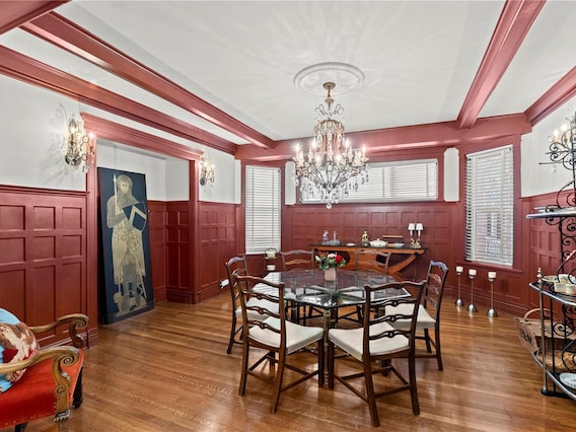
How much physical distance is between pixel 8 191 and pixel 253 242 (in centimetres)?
389

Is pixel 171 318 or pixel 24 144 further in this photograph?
pixel 171 318

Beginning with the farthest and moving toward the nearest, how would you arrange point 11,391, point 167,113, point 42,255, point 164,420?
point 167,113, point 42,255, point 164,420, point 11,391

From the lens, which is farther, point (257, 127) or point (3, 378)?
point (257, 127)

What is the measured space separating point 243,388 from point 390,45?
3.04 meters

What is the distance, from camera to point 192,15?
2181 mm

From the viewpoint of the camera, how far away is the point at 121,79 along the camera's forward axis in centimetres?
315

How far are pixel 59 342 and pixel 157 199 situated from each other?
2599mm

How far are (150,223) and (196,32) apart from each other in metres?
3.48

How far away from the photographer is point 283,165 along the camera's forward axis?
6217mm

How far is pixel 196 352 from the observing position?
10.7ft

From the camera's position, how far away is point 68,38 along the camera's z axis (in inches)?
92.1

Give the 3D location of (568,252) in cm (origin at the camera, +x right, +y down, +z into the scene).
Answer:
(293, 37, 305)

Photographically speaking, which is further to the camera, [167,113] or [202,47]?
[167,113]

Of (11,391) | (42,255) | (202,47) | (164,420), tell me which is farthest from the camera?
(42,255)

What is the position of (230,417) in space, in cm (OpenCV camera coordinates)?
(-40, 143, 219)

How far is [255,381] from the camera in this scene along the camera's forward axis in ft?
8.71

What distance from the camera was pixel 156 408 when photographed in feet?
7.61

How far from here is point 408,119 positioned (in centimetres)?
442

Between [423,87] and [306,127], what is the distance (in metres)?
1.95

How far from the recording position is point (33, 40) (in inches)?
97.4

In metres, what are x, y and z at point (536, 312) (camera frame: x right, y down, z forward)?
(3.18, 1.23, 3.74)

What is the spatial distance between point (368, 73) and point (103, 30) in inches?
89.2
